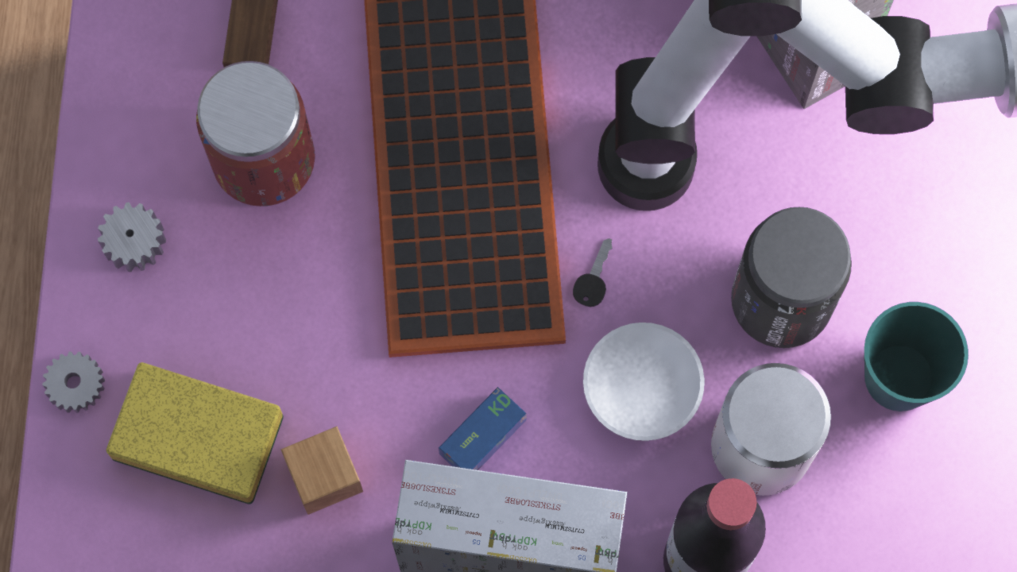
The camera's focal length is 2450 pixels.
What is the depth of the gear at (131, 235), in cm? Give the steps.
Physical size: about 4.7 cm
Edge pixels: (103, 251), (160, 221)
Apparent size = sqrt((160 - 103)^2 + (251 - 221)^2) = 64 px
Distance = focal length * physical size / apparent size = 2450 * 4.7 / 64 = 179.9 cm
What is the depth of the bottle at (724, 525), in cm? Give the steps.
Physical size: about 6.0 cm
Edge pixels: (673, 525), (764, 525)
Apparent size = 764 - 673 = 91 px
Distance = focal length * physical size / apparent size = 2450 * 6.0 / 91 = 161.5 cm
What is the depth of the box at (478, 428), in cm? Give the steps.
Physical size: about 3.1 cm
Edge pixels: (467, 418), (498, 448)
Apparent size = sqrt((498 - 467)^2 + (448 - 418)^2) = 43 px
Distance = focal length * physical size / apparent size = 2450 * 3.1 / 43 = 176.6 cm
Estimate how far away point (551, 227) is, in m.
1.81
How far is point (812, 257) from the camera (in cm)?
169.0
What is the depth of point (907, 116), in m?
1.54
